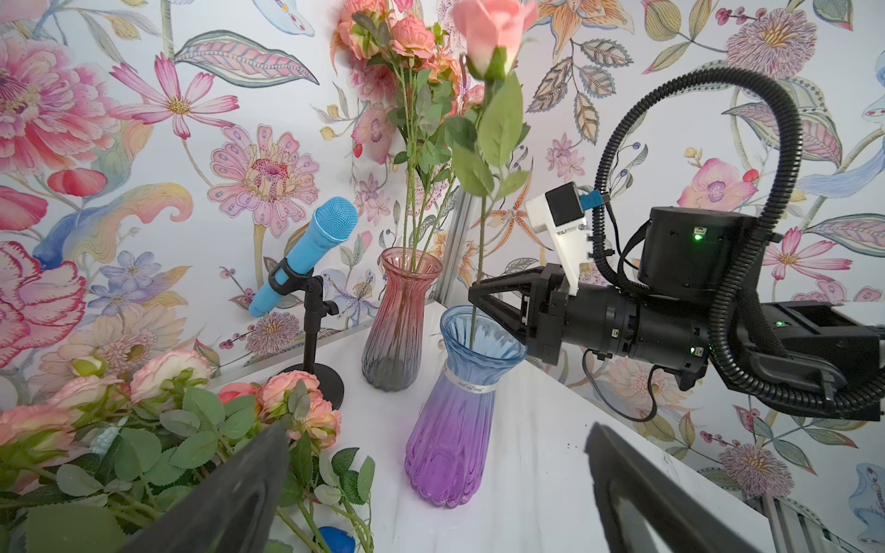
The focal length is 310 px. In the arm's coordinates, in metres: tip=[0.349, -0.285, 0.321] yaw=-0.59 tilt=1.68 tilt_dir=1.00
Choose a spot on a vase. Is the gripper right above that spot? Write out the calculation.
Vase: at (392, 354)
Where the gripper would land: below the image
Offset right in the image ~ -0.022 m
Offset up in the image ~ 0.361 m
Image right, in the arm's axes = (cos(yaw), sin(yaw)) = (cos(-0.59), sin(-0.59)) = (0.831, -0.556)
Image up, in the arm's axes = (-sin(yaw), cos(yaw)) = (0.556, 0.831)
Move = offset right * image right + offset up * image up = -0.022 * (0.831, -0.556) + 0.361 * (0.556, 0.831) = (0.182, 0.312) m
Target = tip + move = (0.349, -0.285) + (0.182, 0.312) = (0.531, 0.027) m
Distance to move = sqrt(0.182**2 + 0.312**2) = 0.361 m
Lined up (within 0.02 m)? 0.361 >= 0.02, so no
